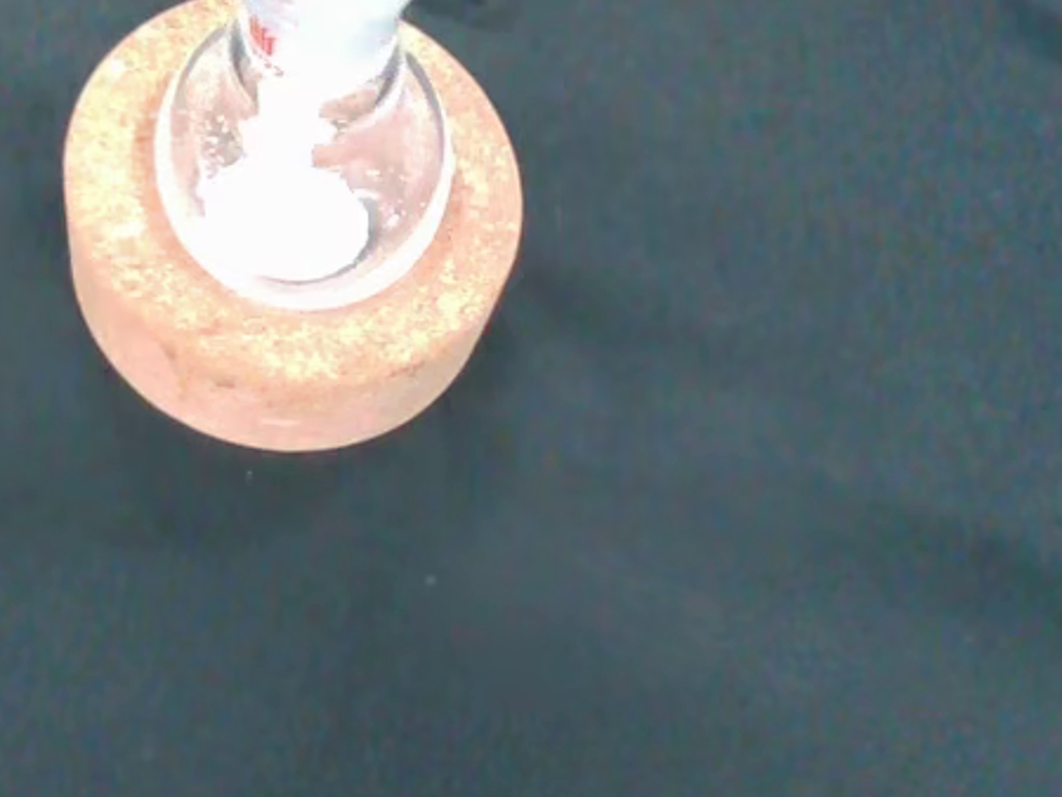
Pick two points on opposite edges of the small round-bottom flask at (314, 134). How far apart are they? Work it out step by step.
Physical size ≈ 4.8 cm
Endpoints: (156, 134), (447, 134)
Apparent size = 447 − 156 = 291 px
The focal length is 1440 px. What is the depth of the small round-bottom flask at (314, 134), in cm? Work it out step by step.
Distance = focal length × physical size ÷ apparent size = 1440 × 4.8 ÷ 291 = 23.8 cm
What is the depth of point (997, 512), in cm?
28.4
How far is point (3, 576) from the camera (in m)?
0.242
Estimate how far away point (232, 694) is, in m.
0.243
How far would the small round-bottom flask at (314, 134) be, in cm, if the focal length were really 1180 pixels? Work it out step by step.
Distance = focal length × physical size ÷ apparent size = 1180 × 4.8 ÷ 291 = 19.5 cm
